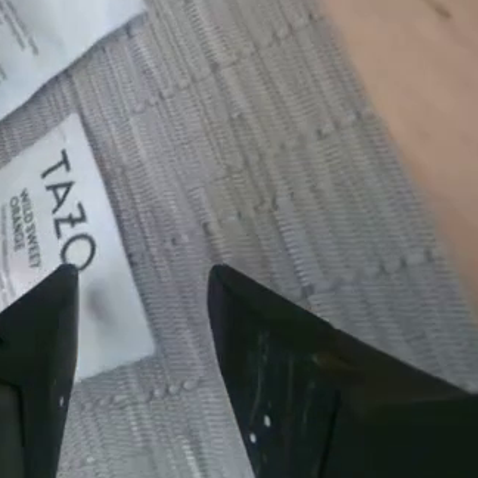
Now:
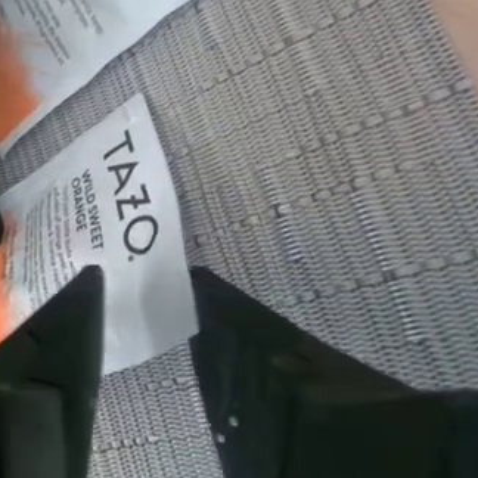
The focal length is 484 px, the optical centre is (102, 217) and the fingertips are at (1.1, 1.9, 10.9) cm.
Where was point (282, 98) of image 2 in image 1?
[209, 121]
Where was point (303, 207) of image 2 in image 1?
[230, 225]
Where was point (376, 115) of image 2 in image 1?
[294, 139]
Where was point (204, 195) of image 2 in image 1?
[138, 214]
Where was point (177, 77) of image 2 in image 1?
[111, 99]
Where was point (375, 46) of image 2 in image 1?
[292, 74]
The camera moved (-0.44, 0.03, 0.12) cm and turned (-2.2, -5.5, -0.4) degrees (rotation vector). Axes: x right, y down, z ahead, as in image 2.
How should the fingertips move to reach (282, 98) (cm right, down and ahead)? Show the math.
Same point in image 1: (209, 121)
Lens distortion: small
With the camera's turn undone = (209, 121) rotated by (2.2, 5.5, 0.4) degrees = (261, 100)
Parallax in x = 261 - 282 = -21 px
Pixels from centre = 261 - 102 = 159 px
Depth = (focal length * move right - pixels from centre * move ahead) / parallax = (484 * (-0.44) - 159 * 0.12) / (-21) = (-212.96 - 19.08) / (-21) = -232.04 / (-21) = 11.0 cm
Right of the camera = (x - centre x) * depth / focal length = (282 - 102) * 11.0 / 484 = 4.1 cm
Down from the camera = (y - centre y) * depth / focal length = (98 - 217) * 11.0 / 484 = -2.7 cm
Offset = (right, down, depth) - fingertips = (4.1, -2.7, 11.0) - (1.1, 1.9, 10.9) = (3.0, -4.6, 0.1) cm
Would closing now pinch that exact spot? no
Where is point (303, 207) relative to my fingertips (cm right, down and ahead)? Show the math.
Same point in image 1: (230, 225)
Lens distortion: small
With the camera's turn undone = (230, 225) rotated by (2.2, 5.5, 0.4) degrees = (281, 207)
Parallax in x = 281 - 303 = -22 px
Pixels from centre = 281 - 102 = 179 px
Depth = (focal length * move right - pixels from centre * move ahead) / parallax = (484 * (-0.44) - 179 * 0.12) / (-22) = (-212.96 - 21.48) / (-22) = -234.44 / (-22) = 10.7 cm
Right of the camera = (x - centre x) * depth / focal length = (303 - 102) * 10.7 / 484 = 4.4 cm
Down from the camera = (y - centre y) * depth / focal length = (207 - 217) * 10.7 / 484 = -0.2 cm
Offset = (right, down, depth) - fingertips = (4.4, -0.2, 10.7) - (1.1, 1.9, 10.9) = (3.3, -2.1, -0.2) cm
Would closing now pinch that exact spot? no
